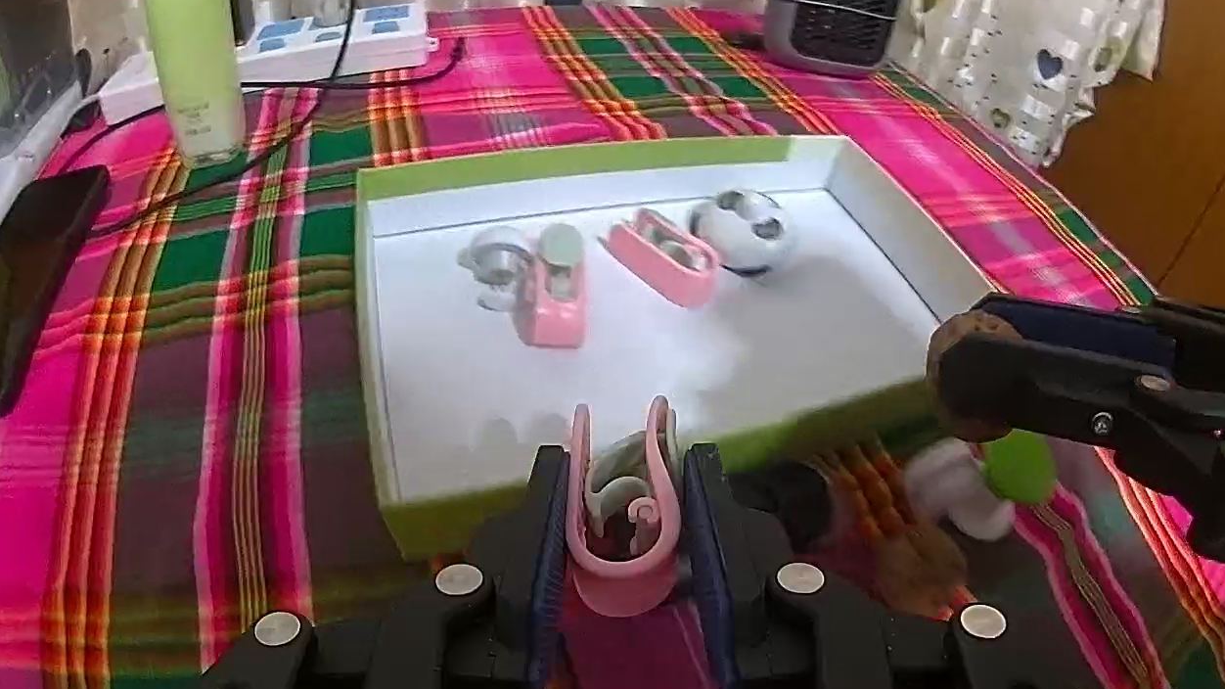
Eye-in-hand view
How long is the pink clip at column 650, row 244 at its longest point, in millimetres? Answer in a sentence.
The span of the pink clip at column 650, row 244 along its longest direction is 48 mm.
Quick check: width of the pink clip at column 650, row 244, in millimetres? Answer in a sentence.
To grasp the pink clip at column 650, row 244, the gripper must open about 26 mm.
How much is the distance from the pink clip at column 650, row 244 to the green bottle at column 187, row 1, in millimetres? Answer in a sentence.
The pink clip at column 650, row 244 and the green bottle at column 187, row 1 are 257 mm apart.
